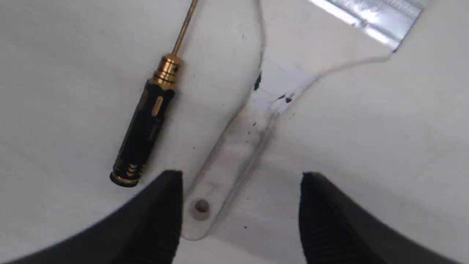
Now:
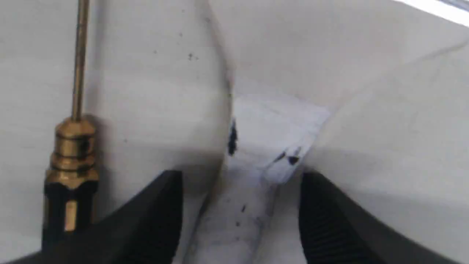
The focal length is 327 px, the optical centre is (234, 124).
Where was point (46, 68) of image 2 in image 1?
[163, 25]
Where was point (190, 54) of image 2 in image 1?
[243, 35]
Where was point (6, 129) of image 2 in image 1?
[128, 54]
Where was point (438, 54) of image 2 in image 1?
[374, 64]
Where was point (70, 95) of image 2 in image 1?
[171, 43]
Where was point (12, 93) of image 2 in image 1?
[139, 34]
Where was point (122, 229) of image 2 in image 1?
on the gripper
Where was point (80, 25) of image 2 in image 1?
[191, 6]
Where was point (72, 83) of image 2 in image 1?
[175, 37]
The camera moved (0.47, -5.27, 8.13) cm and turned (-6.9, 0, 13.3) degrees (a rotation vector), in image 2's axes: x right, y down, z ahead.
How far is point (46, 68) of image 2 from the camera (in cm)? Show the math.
In image 1: (163, 25)
Lens distortion: small
Corrected for the turn = (163, 25) rotated by (6.9, 0, -13.3) degrees = (134, 1)
Parallax in x = 134 - 46 = 88 px
Pixels from centre = 134 - 234 = -100 px
Depth = (focal length · move right - pixels from centre · move ahead) / parallax = (327 · 0.47 - (-100) · 8.13) / 88 = (153.69 - (-813)) / 88 = 966.69 / 88 = 11.0 cm
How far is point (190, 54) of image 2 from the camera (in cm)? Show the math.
In image 1: (243, 35)
Lens distortion: small
Corrected for the turn = (243, 35) rotated by (6.9, 0, -13.3) degrees = (217, -8)
Parallax in y = -8 - 54 = -62 px
Pixels from centre = -8 - 124 = -132 px
Depth = (focal length · move down - pixels from centre · move ahead) / parallax = (327 · (-5.27) - (-132) · 8.13) / (-62) = (-1723.29 - (-1073.16)) / (-62) = -650.13 / (-62) = 10.5 cm
